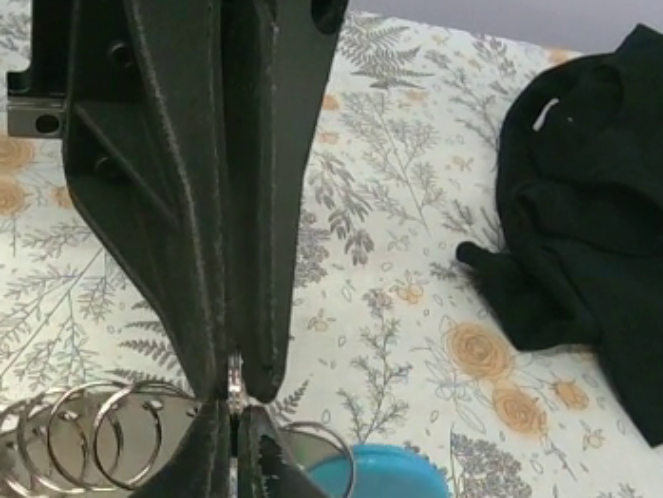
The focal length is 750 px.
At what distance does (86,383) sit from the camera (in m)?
0.333

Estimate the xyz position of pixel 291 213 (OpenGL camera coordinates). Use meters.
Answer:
(-0.008, 0.007, -0.152)

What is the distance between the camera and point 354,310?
0.420 m

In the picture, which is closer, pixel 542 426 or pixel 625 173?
pixel 542 426

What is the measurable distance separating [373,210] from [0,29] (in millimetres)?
287

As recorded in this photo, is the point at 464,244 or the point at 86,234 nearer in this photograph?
the point at 86,234

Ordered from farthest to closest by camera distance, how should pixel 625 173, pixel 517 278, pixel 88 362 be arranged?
pixel 625 173
pixel 517 278
pixel 88 362

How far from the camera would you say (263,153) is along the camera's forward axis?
149mm

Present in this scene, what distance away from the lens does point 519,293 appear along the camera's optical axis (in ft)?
1.473

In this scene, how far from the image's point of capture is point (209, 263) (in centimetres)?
14.3

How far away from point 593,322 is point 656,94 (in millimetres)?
238

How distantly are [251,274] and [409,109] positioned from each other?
1.508 feet

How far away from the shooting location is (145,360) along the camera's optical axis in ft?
1.160

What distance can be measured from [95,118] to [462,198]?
1.255ft

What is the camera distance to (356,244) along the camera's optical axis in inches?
18.11

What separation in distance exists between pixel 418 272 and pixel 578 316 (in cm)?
9.2

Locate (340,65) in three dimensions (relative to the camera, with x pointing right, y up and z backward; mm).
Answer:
(6, 142, -607)

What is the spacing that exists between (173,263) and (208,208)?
2.0cm

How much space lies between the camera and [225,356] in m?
0.142

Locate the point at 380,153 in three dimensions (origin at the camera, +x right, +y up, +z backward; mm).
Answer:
(33, 66, -536)

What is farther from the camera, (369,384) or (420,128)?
(420,128)

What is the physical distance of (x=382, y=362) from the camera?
399 millimetres

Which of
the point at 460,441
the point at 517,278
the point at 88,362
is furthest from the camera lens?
the point at 517,278
